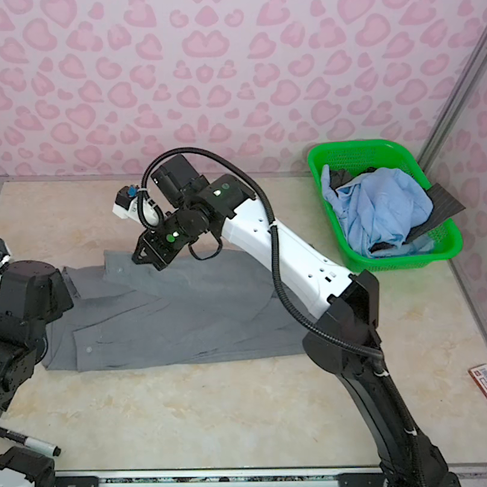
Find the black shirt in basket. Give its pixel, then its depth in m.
(444, 206), 1.009 m
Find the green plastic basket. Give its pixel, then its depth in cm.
(351, 153), 118.4 cm
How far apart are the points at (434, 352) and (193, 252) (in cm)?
55.9
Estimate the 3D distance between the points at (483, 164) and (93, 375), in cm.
96.7
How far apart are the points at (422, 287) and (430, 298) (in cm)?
2.9
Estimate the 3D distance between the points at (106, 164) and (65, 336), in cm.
49.8
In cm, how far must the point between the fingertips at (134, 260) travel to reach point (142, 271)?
3.5
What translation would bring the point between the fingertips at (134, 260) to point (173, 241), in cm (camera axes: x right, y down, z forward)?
7.3, -4.0, -9.4
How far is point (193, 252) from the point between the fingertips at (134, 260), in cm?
13.3
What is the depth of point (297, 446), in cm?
80.7
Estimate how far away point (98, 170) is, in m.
1.25
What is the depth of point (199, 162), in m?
1.24
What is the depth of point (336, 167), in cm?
113.3
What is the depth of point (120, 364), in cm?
88.6
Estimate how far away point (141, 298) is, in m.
0.99
